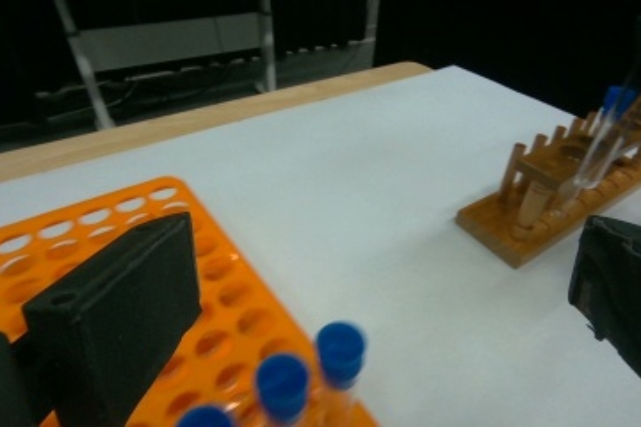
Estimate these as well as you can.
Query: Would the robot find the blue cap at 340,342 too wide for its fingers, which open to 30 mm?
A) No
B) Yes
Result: A)
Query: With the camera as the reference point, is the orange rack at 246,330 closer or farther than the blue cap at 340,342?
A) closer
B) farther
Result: B)
